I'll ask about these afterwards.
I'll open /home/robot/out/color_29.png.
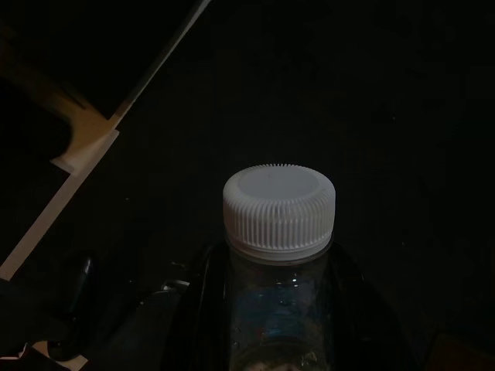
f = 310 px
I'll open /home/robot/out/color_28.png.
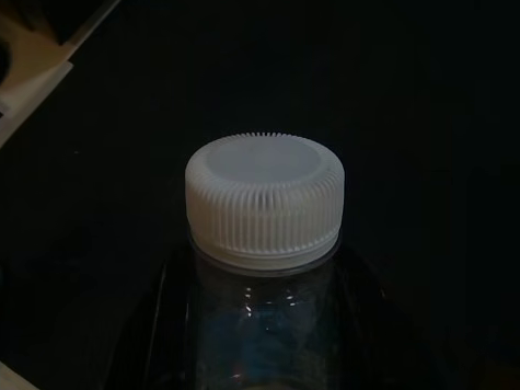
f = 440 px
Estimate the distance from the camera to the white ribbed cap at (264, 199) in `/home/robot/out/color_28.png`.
About 6.8 cm from the camera.

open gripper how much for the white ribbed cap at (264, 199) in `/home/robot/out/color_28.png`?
Around 2.7 cm, I'd say.

